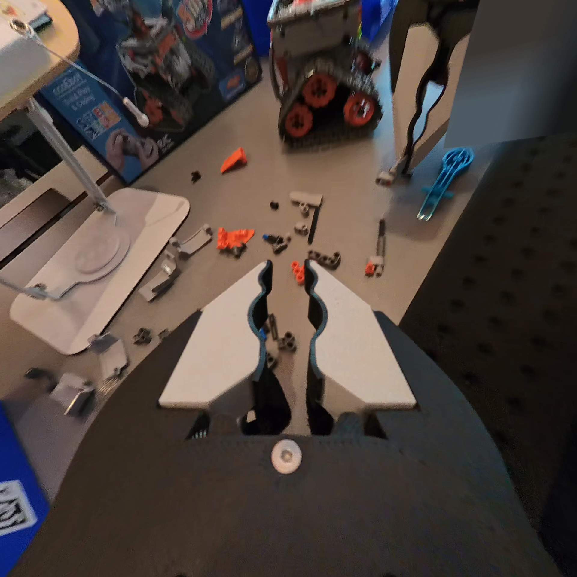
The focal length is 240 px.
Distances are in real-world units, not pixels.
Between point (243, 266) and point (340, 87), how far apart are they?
258 mm

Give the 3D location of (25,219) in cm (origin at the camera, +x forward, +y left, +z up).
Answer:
(41.0, 44.6, 11.7)

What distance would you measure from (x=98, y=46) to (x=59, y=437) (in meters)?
0.428

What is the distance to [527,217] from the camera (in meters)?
0.188

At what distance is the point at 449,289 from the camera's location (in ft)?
0.582

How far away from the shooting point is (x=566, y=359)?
0.143 meters

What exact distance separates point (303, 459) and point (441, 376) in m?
0.047

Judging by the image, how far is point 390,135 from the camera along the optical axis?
0.300 meters

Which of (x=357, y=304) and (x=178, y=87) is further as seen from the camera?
(x=178, y=87)

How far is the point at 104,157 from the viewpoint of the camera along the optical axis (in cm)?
34.2

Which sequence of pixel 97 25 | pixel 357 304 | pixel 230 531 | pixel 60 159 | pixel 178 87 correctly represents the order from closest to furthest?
pixel 230 531 < pixel 357 304 < pixel 97 25 < pixel 178 87 < pixel 60 159

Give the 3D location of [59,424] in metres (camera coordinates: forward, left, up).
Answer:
(0.221, 0.209, -0.124)

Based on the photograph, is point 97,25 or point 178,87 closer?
point 97,25

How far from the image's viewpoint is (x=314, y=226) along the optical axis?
25.7 centimetres

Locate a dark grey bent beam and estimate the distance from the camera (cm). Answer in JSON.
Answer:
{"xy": [325, 257], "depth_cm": 23.2}

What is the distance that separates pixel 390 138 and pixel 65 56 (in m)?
0.336

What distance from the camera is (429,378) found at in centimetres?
6.9

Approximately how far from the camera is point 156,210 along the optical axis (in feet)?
1.086

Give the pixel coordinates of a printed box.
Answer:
[125, 93]

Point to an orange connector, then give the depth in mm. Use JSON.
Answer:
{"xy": [296, 271], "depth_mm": 234}
